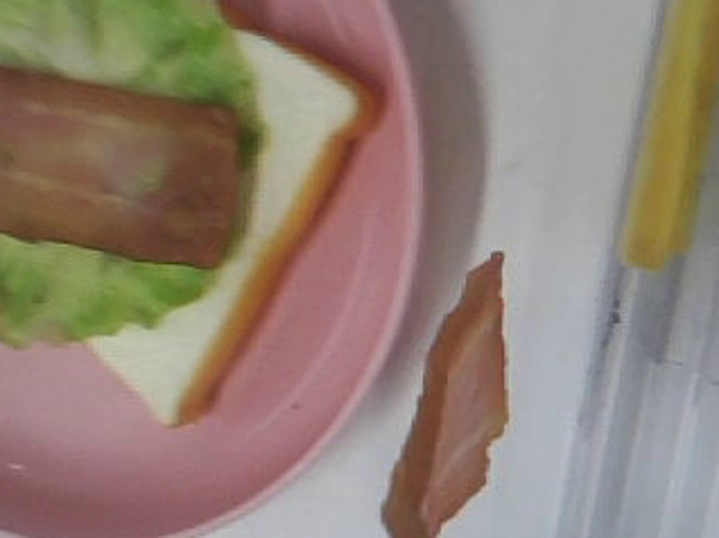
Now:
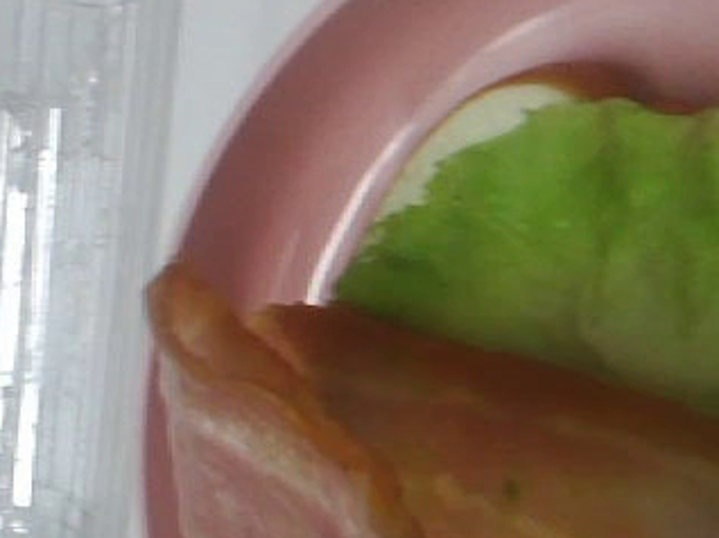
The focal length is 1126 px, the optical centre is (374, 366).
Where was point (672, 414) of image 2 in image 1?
[95, 92]
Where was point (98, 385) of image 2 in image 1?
out of view
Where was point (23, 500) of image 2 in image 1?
out of view
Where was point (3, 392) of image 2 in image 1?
out of view
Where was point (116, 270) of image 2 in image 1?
out of view
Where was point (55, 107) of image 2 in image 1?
out of view
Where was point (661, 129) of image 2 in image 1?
out of view
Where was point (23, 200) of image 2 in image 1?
out of view
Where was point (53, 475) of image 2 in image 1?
out of view
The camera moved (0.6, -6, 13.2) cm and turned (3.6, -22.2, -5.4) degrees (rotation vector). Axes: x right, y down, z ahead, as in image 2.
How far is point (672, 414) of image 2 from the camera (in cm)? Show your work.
Same point in image 1: (95, 92)
Lens distortion: small
Without the rotation = (95, 92) rotated by (-3.6, 22.2, 5.4) degrees = (561, 166)
Parallax in y = 166 − 414 = -248 px
Pixels from centre = 166 − 366 = -200 px
Depth = (focal length × move down − pixels from centre × move ahead) ÷ parallax = (1126 × (-6) − (-200) × 13.2) ÷ (-248) = (-6756 − (-2640)) ÷ (-248) = -4116 ÷ (-248) = 16.6 cm
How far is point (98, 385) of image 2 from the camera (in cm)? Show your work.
Same point in image 1: out of view, so can't triangulate
Depth by eye ≈ 29.1 cm
